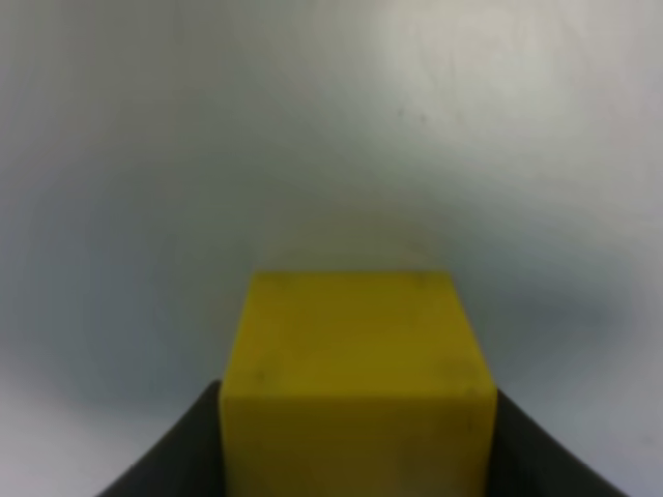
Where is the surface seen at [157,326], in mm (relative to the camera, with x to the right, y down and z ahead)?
(-40, 19, 146)

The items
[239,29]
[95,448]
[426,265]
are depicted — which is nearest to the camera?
[239,29]

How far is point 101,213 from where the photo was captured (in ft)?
0.43

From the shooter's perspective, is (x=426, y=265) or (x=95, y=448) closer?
(x=426, y=265)

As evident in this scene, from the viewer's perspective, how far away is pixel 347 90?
119mm

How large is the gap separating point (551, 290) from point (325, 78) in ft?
0.22

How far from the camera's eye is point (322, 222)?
132 millimetres

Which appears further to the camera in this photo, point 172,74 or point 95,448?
point 95,448

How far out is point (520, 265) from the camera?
0.443ft

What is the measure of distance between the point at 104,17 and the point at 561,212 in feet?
0.31

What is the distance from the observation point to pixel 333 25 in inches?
4.49

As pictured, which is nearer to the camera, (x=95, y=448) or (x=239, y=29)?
(x=239, y=29)

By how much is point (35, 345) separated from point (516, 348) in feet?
0.37

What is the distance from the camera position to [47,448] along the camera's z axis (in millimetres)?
164

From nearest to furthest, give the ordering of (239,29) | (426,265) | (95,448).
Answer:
(239,29)
(426,265)
(95,448)

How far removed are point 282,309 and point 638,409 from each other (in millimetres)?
91

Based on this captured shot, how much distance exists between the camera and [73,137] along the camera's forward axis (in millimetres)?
125

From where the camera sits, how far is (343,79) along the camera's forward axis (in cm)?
11.8

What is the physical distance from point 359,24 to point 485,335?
0.07 meters

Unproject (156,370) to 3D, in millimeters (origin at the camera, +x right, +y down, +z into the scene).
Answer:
(-41, 30, 151)

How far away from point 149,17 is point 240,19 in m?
0.02

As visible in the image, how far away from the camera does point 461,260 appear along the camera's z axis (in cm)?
13.5

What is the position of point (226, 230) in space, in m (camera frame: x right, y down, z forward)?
(-0.022, -0.003, 0.134)
